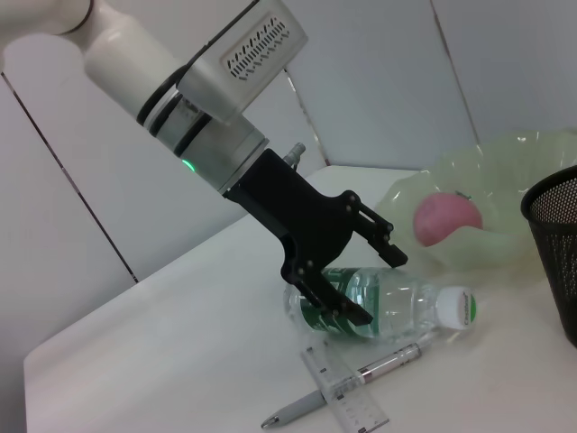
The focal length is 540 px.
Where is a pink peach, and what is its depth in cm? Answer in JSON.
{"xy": [446, 217], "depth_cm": 51.7}
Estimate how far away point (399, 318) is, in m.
0.443
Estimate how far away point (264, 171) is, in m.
0.386
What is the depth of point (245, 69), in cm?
32.3
